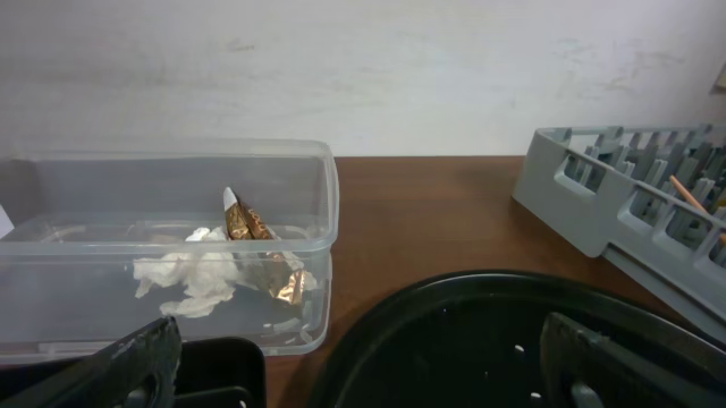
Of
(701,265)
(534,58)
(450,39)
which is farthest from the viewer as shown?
(534,58)

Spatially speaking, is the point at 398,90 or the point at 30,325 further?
the point at 398,90

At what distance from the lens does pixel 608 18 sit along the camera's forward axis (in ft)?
1.97

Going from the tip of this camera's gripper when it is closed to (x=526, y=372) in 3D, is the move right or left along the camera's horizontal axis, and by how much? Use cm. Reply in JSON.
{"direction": "right", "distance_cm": 12.7}

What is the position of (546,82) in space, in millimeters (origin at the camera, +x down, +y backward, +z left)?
(-214, -636, -317)

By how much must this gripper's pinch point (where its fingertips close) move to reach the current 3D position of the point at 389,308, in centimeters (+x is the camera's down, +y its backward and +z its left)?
(5.4, -21.6, -2.3)

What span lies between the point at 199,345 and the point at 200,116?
420 millimetres

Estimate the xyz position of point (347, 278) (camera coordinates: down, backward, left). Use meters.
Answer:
(0.073, -0.369, 0.016)

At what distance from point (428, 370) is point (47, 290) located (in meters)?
0.27

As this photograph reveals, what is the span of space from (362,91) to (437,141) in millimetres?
164

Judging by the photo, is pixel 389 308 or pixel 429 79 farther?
pixel 429 79

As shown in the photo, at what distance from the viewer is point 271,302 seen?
28.2 centimetres

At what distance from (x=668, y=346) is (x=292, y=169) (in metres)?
0.38

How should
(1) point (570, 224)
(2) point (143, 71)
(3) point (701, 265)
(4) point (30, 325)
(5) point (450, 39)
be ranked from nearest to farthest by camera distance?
(4) point (30, 325)
(3) point (701, 265)
(1) point (570, 224)
(2) point (143, 71)
(5) point (450, 39)

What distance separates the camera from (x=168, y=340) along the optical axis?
0.294 feet

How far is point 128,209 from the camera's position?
40.6 cm

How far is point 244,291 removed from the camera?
0.885 ft

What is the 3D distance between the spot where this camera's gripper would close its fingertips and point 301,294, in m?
0.19

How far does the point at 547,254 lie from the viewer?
1.404 feet

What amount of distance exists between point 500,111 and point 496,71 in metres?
0.07

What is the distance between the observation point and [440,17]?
1.813 feet

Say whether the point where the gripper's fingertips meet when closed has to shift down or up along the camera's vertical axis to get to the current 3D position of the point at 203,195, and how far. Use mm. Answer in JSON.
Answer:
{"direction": "up", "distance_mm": 44}

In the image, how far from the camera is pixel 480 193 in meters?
0.55

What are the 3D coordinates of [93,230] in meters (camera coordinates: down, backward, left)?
(0.028, -0.393, 0.291)

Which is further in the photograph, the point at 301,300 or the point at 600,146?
the point at 600,146

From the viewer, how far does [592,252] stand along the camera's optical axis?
418 millimetres

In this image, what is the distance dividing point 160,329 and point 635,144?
0.68 meters
